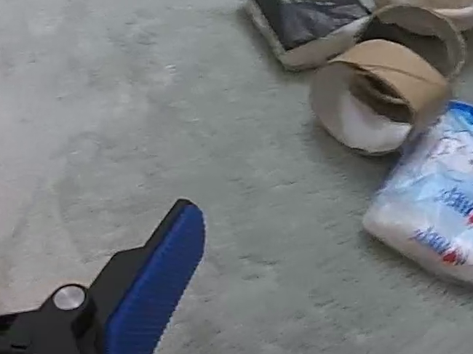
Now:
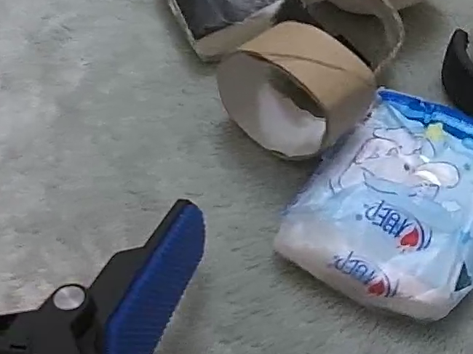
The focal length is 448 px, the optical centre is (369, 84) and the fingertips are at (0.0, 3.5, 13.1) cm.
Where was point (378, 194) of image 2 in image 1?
[451, 181]
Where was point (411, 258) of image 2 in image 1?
out of view
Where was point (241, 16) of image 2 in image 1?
[324, 32]
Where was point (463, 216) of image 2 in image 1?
out of view
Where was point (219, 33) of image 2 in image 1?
[305, 46]
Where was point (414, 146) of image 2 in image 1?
out of view
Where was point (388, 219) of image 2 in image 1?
[459, 202]
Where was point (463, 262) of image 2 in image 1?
out of view
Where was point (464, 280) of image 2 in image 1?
out of view
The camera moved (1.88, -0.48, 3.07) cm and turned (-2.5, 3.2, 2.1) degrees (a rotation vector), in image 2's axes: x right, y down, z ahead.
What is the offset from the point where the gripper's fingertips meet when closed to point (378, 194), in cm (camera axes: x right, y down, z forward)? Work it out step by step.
Same point in image 1: (451, 181)
Lens distortion: small
With the camera's turn undone = (451, 181) rotated by (2.5, -3.2, -2.1) degrees = (428, 157)
Disparity in x = 428 - 378 = 50 px
Pixels from centre = 428 - 369 = 59 px
Depth = (focal length × move right - pixels from centre × move ahead) / disparity = (448 × 1.88 - 59 × 3.07) / 50 = (842.24 - 181.13) / 50 = 661.11 / 50 = 13.2 cm
Right of the camera = (x - centre x) × depth / focal length = (378 - 369) × 13.2 / 448 = 0.3 cm
Down from the camera = (y - centre y) × depth / focal length = (194 - 84) × 13.2 / 448 = 3.2 cm
From the fingertips = (right, down, depth) - fingertips = (0.3, 3.2, 13.2) - (0.0, 3.5, 13.1) = (0.3, -0.3, 0.1) cm
Between the fingers? yes
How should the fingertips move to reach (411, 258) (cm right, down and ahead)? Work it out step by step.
Same point in image 1: out of view, so can't triangulate
Depth by eye ≈ 11.6 cm
Right of the camera ≈ 1.2 cm
Down from the camera ≈ 4.8 cm
From the fingertips = (right, down, depth) - fingertips = (1.2, 4.8, 11.6) - (0.0, 3.5, 13.1) = (1.2, 1.3, -1.5) cm
Between the fingers? yes
